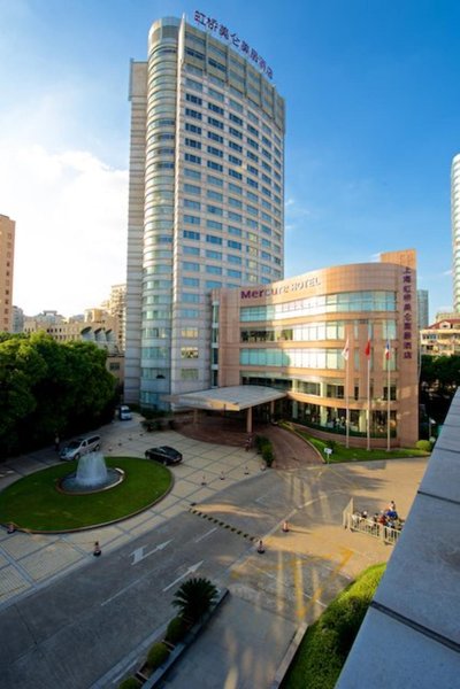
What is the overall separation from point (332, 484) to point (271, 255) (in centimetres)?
5298

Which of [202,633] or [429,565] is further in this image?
[202,633]

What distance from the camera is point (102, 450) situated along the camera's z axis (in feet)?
120

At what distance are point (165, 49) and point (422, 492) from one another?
7620 centimetres

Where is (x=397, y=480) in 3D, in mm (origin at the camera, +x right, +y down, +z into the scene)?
(14079, 11466, 28328)

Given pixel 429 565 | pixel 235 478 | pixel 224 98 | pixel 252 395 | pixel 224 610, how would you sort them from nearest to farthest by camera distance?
pixel 429 565, pixel 224 610, pixel 235 478, pixel 252 395, pixel 224 98

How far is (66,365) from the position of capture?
3375 cm

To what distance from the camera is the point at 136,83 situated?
64.4m

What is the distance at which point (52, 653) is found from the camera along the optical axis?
489 inches

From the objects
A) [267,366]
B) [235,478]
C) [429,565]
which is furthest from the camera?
[267,366]

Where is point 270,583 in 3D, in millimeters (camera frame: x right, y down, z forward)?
(1921, 11284, 15844)

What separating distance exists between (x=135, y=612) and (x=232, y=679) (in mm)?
5099

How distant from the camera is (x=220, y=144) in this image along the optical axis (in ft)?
198

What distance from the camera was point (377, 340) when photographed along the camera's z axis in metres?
38.6

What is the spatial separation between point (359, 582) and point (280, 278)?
6509 centimetres

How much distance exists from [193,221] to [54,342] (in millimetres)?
32203

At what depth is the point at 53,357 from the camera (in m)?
33.3

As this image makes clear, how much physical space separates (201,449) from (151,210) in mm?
42023

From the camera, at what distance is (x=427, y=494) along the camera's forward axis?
548 centimetres

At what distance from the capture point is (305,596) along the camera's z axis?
1506 centimetres

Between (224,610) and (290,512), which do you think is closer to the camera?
(224,610)

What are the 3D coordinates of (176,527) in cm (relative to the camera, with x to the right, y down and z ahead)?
(-331, 1134, 2081)

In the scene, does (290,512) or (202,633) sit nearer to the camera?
(202,633)
